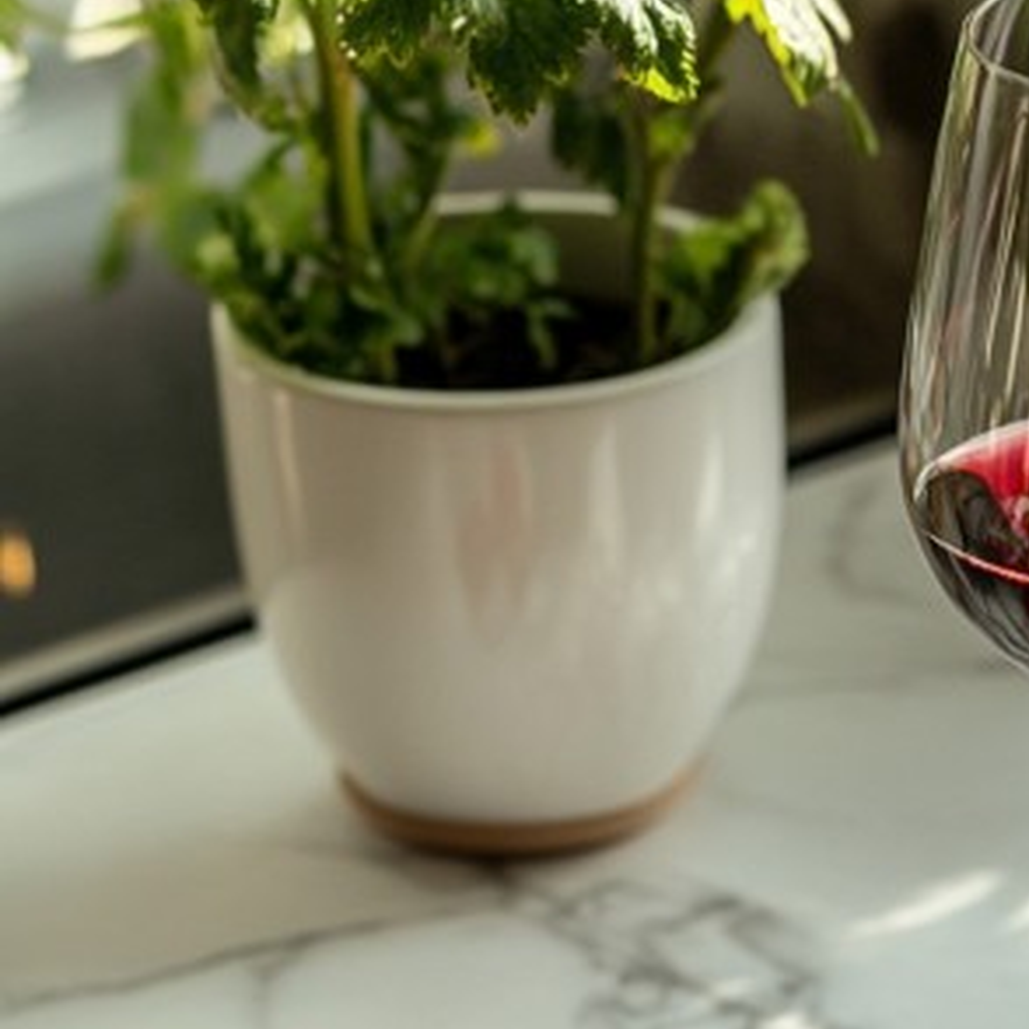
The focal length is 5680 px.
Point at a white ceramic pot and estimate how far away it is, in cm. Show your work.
Location: (509, 579)
Opposite edges: (250, 586), (775, 572)
Span in the image = sqrt((775 - 250)**2 + (586 - 572)**2) = 525 px
True span ~ 10.0 cm
Depth = focal length * true span / span in the image = 5680 * 10.0 / 525 = 108.2 cm
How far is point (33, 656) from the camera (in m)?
1.258
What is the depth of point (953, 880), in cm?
111.4
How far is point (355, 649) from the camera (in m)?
1.090
